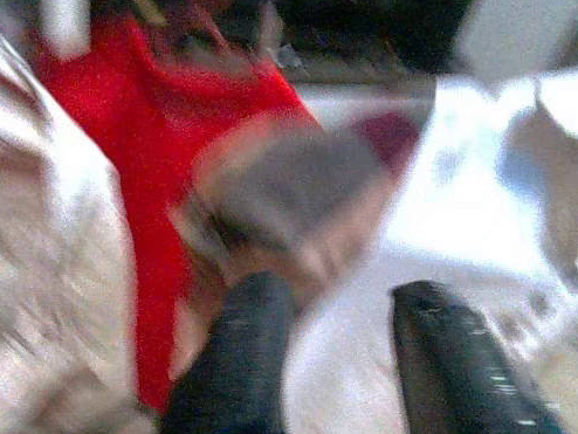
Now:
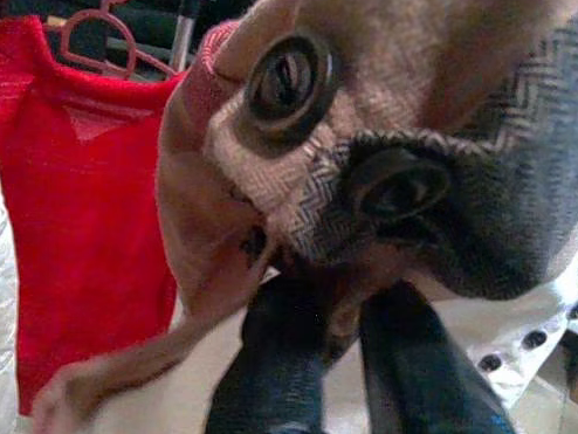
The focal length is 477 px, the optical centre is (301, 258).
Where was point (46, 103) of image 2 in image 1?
[148, 104]
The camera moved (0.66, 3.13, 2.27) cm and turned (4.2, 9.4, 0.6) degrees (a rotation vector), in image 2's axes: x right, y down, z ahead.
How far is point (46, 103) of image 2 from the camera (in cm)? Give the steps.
In image 1: (148, 104)
Lens distortion: small
With the camera's turn undone = (148, 104) rotated by (-4.2, -9.4, -0.6) degrees = (59, 135)
Disparity in y = 135 - 103 = 32 px
Pixels from centre = 135 - 258 = -123 px
Depth = (focal length · move down - pixels from centre · move ahead) / disparity = (477 · 3.13 - (-123) · 2.27) / 32 = (1493.01 - (-279.21)) / 32 = 1772.22 / 32 = 55.4 cm
